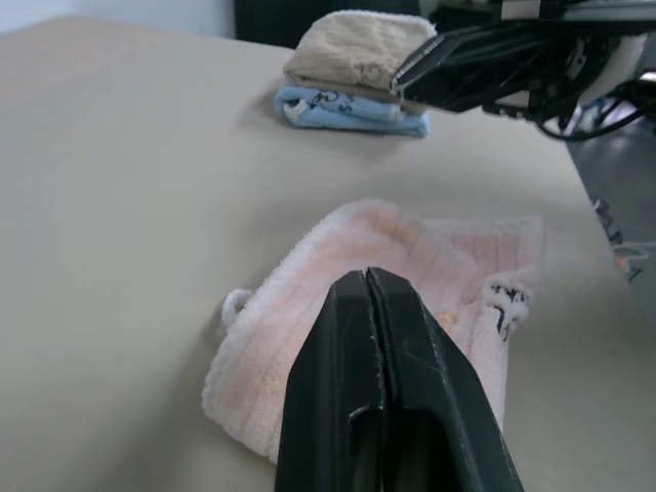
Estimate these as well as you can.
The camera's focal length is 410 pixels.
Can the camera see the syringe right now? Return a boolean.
False
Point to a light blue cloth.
[349, 111]
